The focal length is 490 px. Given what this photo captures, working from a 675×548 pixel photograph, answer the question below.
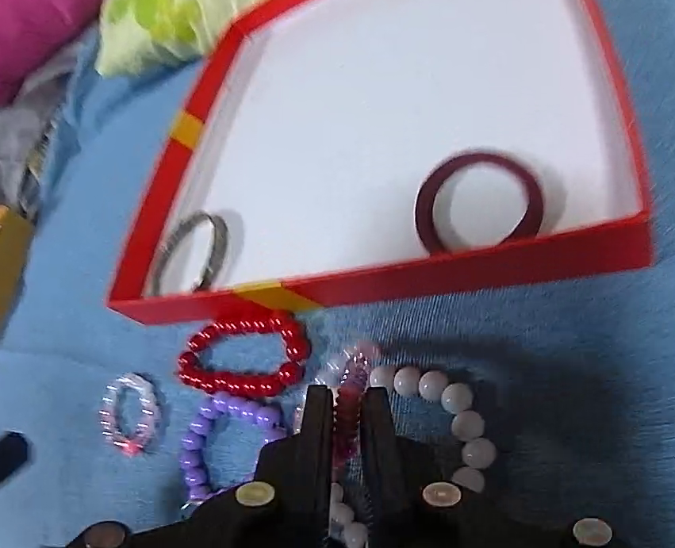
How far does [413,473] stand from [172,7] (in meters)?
0.443

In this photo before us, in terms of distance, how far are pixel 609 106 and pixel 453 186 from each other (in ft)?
0.232

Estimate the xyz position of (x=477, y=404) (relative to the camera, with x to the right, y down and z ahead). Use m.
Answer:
(0.043, 0.041, 0.143)

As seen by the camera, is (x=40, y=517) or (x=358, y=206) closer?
(x=358, y=206)

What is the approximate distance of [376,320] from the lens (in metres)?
0.180

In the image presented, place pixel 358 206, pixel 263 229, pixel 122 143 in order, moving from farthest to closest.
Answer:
pixel 122 143
pixel 263 229
pixel 358 206

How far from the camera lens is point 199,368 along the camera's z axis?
0.222 meters

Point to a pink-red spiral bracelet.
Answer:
(352, 399)

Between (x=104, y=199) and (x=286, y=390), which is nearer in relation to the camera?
(x=286, y=390)

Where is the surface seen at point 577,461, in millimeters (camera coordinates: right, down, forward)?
(67, 53, 117)

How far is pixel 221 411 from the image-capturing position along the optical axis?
200 millimetres

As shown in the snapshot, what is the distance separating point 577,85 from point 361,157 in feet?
0.338

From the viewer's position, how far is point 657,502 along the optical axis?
0.322 ft

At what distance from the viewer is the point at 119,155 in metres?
0.461

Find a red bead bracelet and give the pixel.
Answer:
(245, 355)

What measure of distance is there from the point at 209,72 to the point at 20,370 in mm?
316

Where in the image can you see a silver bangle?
(197, 252)

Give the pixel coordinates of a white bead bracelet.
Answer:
(454, 404)

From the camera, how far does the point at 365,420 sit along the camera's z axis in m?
0.107

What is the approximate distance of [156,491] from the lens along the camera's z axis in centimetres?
20.8

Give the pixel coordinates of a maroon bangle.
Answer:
(479, 201)

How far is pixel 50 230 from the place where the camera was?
0.497 metres

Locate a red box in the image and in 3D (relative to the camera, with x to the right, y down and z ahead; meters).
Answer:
(491, 268), at (0.047, -0.002, 0.145)
